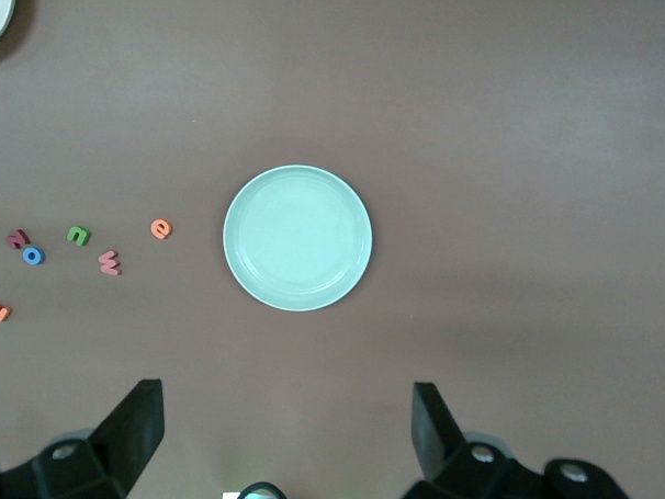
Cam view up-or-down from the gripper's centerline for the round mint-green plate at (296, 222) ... up
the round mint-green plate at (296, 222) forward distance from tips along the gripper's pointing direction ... 16.7 in
